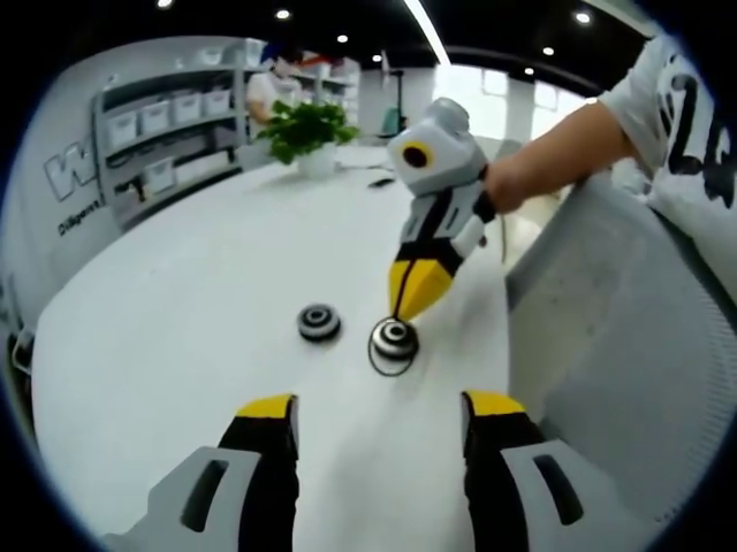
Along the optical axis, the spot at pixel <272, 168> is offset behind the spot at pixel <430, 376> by 36 in.
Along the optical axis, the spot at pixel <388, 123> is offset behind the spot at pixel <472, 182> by 62 in.
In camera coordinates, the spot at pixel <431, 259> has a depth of 7 in.
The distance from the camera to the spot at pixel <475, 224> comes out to 7 in.
